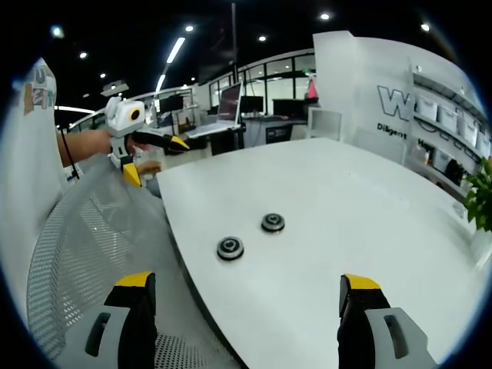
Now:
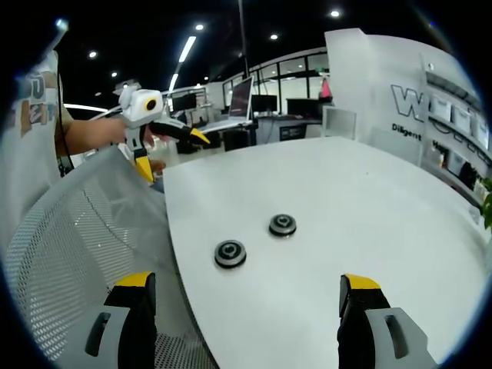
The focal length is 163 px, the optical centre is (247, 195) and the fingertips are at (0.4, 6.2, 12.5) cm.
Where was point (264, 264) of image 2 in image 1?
[260, 258]
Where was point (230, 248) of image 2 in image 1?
[230, 243]
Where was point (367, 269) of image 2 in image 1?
[359, 268]
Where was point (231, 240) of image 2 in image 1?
[231, 236]
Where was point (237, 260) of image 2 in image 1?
[236, 253]
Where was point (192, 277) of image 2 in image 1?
[199, 268]
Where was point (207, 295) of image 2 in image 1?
[213, 285]
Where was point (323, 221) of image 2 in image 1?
[308, 219]
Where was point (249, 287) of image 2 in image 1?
[249, 279]
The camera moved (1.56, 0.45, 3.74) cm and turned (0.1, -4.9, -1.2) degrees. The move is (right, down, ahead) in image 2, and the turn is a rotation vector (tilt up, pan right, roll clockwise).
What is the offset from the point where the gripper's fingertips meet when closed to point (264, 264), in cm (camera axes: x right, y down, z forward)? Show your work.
In image 1: (260, 258)
Lens distortion: small
With the camera's turn undone = (260, 258) rotated by (-0.1, 4.9, 1.2) degrees = (273, 259)
Shift in x = 273 − 264 = 9 px, too small to triangulate
Depth ≈ 20.4 cm
Right of the camera ≈ 2.2 cm
Down from the camera ≈ 9.3 cm
From the fingertips = (right, down, depth) − fingertips = (2.2, 9.3, 20.4) − (0.4, 6.2, 12.5) = (1.8, 3.1, 7.9) cm
Is that point where the fingertips would close? no
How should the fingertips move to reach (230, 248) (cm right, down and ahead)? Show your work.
In image 1: (230, 243)
Lens distortion: small
With the camera's turn undone = (230, 243) rotated by (-0.1, 4.9, 1.2) degrees = (243, 243)
Shift in x = 243 − 230 = 13 px
Pixels from centre = 243 − 247 = -4 px
Depth = (focal length × move right − pixels from centre × move ahead) ÷ shift = (163 × 1.56 − (-4) × 3.74) ÷ 13 = (254.28 − (-14.96)) ÷ 13 = 269.24 ÷ 13 = 20.7 cm
Right of the camera ≈ -2.3 cm
Down from the camera ≈ 7.0 cm
From the fingertips = (right, down, depth) − fingertips = (-2.3, 7.0, 20.7) − (0.4, 6.2, 12.5) = (-2.7, 0.8, 8.2) cm
Is that point where the fingertips would close? no
